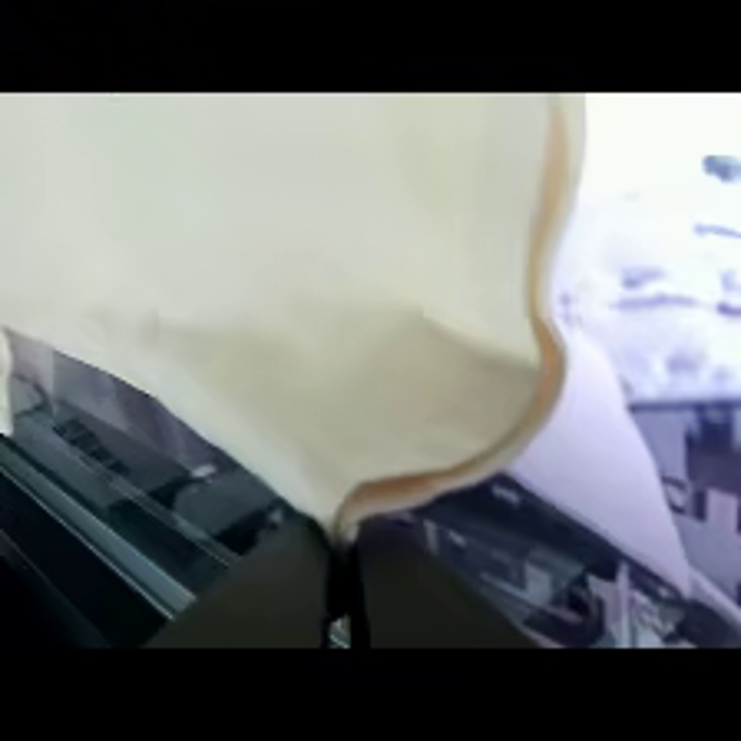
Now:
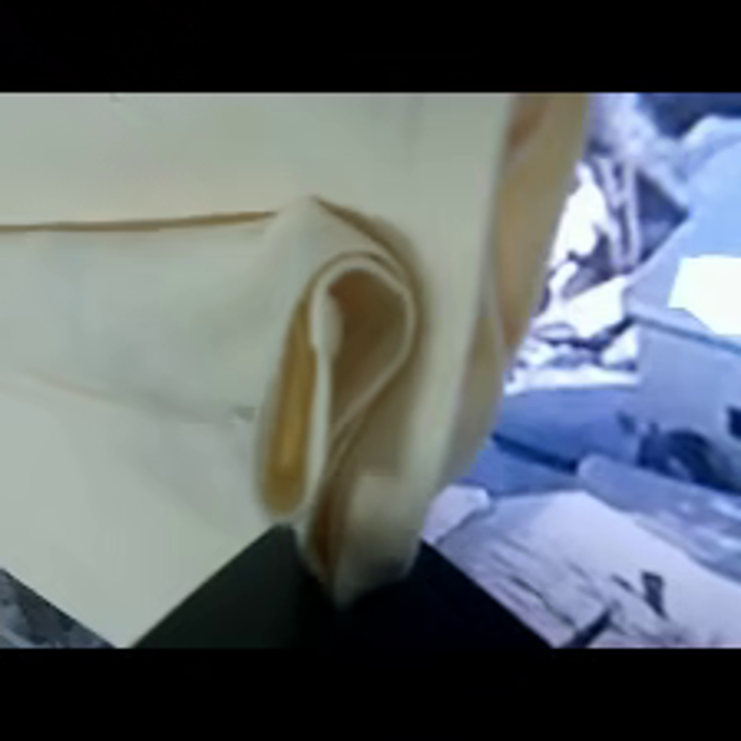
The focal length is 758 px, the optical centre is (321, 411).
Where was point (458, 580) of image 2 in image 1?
on the gripper
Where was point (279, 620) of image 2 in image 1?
on the gripper
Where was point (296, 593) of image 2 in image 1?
on the gripper
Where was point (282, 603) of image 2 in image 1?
on the gripper
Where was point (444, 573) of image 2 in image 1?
on the gripper
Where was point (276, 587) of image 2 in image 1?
on the gripper
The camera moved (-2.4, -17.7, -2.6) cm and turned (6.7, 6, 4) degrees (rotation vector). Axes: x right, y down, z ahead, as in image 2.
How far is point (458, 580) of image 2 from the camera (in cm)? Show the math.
In image 1: it moves with the camera, so can't triangulate
Estimated depth ≈ 11.8 cm
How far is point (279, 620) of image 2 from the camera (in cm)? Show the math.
In image 1: it moves with the camera, so can't triangulate
Estimated depth ≈ 10.6 cm
